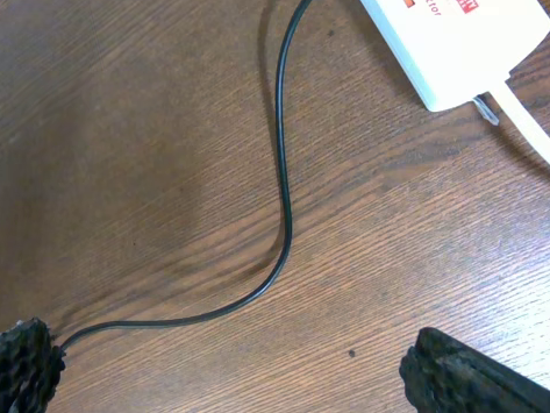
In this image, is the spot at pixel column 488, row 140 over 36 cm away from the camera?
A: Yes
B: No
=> B
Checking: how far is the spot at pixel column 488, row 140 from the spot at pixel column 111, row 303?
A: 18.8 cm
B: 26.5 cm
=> B
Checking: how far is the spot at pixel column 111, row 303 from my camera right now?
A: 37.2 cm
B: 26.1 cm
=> B
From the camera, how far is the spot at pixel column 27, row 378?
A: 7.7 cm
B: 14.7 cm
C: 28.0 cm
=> A
